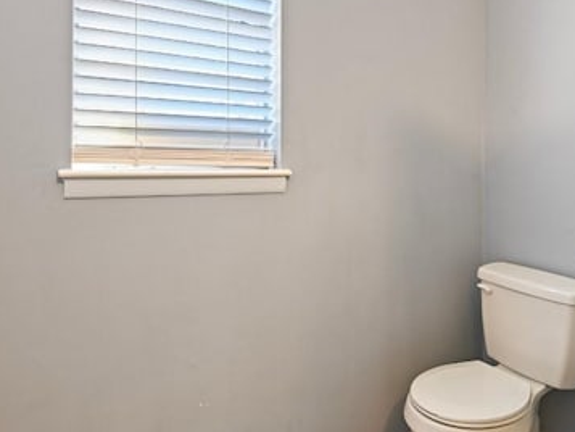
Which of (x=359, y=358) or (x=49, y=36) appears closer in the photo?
(x=49, y=36)

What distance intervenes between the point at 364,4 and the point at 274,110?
536 millimetres

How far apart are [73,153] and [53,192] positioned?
113 mm

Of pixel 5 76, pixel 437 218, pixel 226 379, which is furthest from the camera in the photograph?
pixel 437 218

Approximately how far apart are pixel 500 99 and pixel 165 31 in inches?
53.1

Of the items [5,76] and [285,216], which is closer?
[5,76]

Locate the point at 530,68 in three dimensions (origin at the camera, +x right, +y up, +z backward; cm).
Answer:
(98, 59, -180)

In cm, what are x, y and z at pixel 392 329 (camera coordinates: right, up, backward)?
(41, -44, -191)

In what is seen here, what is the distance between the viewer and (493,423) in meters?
1.44

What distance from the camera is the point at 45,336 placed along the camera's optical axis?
1414mm

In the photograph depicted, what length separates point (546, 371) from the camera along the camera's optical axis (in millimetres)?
1593

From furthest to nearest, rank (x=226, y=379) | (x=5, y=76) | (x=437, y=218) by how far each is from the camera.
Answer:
(x=437, y=218) → (x=226, y=379) → (x=5, y=76)

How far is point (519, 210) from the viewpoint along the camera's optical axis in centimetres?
191

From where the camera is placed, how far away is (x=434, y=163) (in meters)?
1.93

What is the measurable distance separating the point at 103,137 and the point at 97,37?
0.27 meters

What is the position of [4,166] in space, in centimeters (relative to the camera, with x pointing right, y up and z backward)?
(-68, 13, -132)

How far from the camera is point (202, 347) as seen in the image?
1593 mm

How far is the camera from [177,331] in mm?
1557

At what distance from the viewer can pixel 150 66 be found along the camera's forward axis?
1487 mm

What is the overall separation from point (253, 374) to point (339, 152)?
789 mm

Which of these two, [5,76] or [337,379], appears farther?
[337,379]

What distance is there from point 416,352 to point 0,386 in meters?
1.35

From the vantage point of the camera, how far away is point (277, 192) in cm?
164
